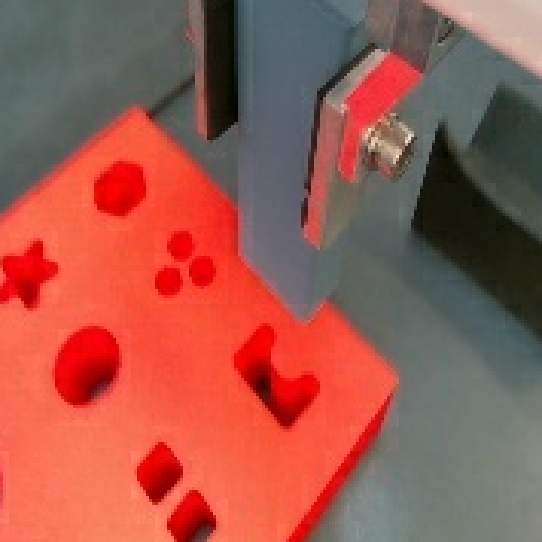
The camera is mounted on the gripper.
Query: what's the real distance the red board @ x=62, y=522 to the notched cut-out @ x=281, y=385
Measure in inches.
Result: It's about 4.6 inches.
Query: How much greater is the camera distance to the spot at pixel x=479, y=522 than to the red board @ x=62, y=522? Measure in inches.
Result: Approximately 1.9 inches.
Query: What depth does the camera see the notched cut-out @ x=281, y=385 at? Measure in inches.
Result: It's roughly 10.0 inches from the lens.
